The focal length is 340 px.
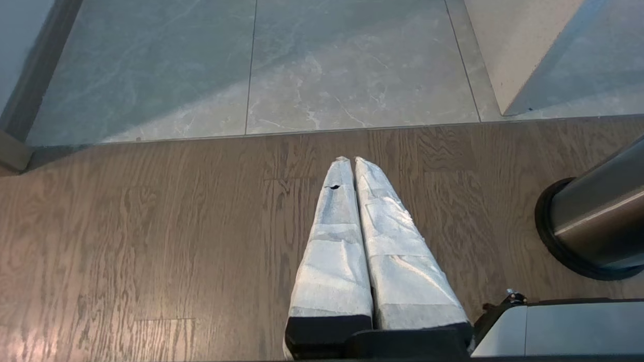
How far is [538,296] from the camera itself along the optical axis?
26.97 inches

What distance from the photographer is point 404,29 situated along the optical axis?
1.045 m

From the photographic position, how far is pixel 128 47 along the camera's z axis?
3.465 feet

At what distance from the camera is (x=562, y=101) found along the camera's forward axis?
89.9 cm

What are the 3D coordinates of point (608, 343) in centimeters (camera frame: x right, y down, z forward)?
(35.1, 19.9, 40.7)

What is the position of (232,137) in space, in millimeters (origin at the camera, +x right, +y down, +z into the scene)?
(-235, -112, 888)

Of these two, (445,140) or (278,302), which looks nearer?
(278,302)

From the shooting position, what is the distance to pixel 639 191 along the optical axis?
1.690 ft

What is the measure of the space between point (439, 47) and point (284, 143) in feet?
1.811

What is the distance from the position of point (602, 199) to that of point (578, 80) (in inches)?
20.05

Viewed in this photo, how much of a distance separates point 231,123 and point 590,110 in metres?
0.946

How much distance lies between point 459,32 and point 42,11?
125.0 centimetres

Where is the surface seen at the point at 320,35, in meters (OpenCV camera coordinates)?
(-0.006, -0.449, 1.048)

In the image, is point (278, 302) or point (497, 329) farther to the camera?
point (278, 302)

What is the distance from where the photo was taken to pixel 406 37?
1029 mm

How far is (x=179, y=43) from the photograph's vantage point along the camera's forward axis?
3.462 feet

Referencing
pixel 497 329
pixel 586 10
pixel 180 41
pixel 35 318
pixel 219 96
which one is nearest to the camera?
pixel 497 329

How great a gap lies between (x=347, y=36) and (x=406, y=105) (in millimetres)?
310

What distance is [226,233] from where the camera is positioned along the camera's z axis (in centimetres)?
77.1

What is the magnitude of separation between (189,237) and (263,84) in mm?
466

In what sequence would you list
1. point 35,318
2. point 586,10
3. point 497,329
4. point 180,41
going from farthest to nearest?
point 180,41 → point 35,318 → point 586,10 → point 497,329

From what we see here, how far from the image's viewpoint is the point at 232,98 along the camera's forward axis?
94.8cm

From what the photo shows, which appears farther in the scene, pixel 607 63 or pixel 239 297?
pixel 607 63
